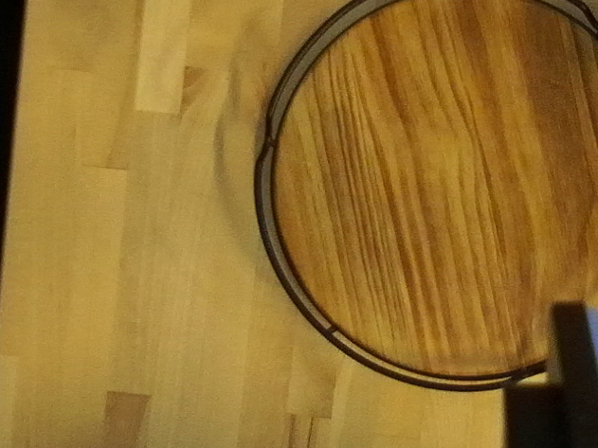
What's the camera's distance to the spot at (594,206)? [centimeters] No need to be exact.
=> 57 cm
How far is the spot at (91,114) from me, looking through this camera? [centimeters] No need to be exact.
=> 65 cm
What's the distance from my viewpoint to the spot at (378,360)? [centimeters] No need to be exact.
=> 59 cm
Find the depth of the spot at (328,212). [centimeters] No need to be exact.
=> 60 cm
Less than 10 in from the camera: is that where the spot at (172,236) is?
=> nope
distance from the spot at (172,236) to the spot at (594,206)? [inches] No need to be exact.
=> 10 in
